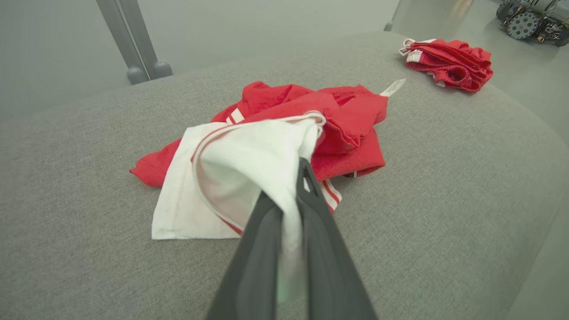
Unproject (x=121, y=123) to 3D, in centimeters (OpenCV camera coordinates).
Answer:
(-20.0, -3.4, 26.1)

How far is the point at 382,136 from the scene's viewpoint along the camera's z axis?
286 millimetres

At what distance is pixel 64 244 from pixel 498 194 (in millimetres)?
460

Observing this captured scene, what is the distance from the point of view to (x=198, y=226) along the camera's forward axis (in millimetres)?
188

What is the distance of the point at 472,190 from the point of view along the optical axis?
25.6 cm

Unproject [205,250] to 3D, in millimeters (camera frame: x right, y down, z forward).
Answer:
(-66, 84, 179)

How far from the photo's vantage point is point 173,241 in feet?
0.591

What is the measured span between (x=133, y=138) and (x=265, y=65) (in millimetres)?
238

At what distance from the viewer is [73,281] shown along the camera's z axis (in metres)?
0.155

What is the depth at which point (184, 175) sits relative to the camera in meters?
0.205

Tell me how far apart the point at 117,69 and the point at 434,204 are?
707 mm

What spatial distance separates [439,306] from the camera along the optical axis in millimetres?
181

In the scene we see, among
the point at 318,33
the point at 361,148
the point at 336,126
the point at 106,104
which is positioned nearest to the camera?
the point at 336,126

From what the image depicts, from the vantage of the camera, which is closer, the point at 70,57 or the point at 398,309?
the point at 398,309

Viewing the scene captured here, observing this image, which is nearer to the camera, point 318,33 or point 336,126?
point 336,126

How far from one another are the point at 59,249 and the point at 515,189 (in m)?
0.501

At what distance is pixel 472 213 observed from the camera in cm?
23.8

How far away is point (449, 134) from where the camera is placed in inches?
12.09

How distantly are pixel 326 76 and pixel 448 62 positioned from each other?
228 mm

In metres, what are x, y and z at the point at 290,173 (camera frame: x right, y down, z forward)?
(0.002, 0.009, 0.082)

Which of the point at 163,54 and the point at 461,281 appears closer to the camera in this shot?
the point at 461,281

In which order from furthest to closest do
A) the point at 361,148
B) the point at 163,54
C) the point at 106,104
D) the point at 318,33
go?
1. the point at 318,33
2. the point at 163,54
3. the point at 106,104
4. the point at 361,148

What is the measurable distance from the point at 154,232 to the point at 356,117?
19.9 centimetres
